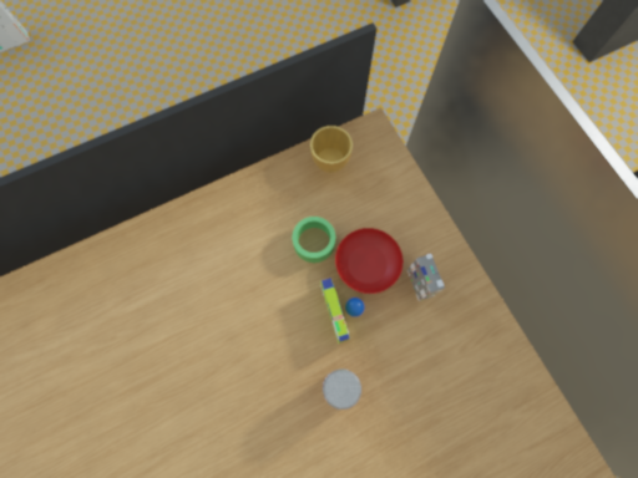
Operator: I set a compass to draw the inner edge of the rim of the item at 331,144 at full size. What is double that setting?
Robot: 90 mm
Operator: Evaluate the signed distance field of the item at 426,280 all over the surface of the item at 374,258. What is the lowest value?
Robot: 17 mm
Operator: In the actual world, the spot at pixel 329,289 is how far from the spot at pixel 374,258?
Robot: 148 mm
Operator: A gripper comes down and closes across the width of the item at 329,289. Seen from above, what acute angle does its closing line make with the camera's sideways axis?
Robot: 16°
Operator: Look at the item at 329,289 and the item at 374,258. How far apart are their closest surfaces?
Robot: 21 mm
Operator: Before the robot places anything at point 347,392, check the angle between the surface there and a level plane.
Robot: 0°
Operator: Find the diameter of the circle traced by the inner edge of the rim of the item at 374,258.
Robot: 150 mm
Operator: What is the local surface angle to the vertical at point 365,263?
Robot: 90°
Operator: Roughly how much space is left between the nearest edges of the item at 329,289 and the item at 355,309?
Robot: 13 mm
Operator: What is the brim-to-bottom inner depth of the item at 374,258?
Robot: 40 mm
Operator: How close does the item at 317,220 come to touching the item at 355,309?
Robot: 110 mm
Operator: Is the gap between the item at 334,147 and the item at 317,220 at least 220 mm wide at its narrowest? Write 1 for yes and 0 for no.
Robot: 0
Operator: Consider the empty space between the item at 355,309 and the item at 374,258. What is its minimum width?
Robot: 14 mm
